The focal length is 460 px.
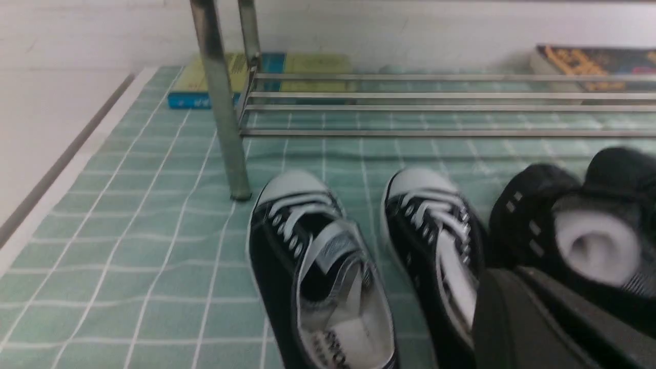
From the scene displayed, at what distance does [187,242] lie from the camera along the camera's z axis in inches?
17.80

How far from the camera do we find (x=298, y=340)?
0.29 m

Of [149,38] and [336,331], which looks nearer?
[336,331]

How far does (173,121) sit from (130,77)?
7.79 inches

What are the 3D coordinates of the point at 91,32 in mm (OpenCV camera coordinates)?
(-403, -265, 782)

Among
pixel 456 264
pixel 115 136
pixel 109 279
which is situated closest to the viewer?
pixel 456 264

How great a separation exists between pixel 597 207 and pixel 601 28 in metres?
0.53

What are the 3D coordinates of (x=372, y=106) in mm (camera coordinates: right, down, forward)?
(59, -121, 664)

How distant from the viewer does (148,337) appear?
1.197 ft

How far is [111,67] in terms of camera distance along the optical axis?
82.0 cm

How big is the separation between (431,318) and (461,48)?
0.59m

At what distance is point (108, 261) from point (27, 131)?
0.33 metres

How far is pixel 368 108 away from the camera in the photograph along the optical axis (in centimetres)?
66.5

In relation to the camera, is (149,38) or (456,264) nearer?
(456,264)

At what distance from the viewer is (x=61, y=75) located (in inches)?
31.66

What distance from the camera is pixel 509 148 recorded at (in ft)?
1.97

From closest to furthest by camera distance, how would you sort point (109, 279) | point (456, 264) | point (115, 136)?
point (456, 264) → point (109, 279) → point (115, 136)

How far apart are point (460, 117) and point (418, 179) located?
284mm

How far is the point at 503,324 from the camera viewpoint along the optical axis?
0.09 metres

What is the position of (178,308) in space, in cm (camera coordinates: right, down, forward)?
(-12.7, 9.8, 38.7)

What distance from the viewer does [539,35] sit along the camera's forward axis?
773mm

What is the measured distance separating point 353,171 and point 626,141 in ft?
1.21

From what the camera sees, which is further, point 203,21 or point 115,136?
point 115,136
